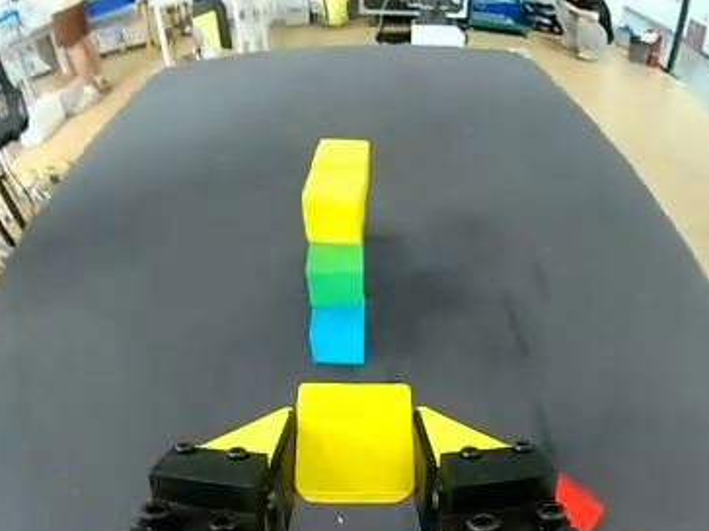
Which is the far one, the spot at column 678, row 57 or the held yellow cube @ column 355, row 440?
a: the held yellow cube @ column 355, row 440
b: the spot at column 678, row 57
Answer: b
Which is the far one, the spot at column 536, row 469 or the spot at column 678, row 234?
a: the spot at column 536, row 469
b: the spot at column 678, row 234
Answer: b
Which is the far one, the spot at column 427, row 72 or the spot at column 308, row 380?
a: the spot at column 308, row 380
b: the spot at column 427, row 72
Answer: b
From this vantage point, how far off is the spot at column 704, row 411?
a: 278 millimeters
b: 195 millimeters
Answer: b
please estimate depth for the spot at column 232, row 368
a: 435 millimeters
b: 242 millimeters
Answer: b
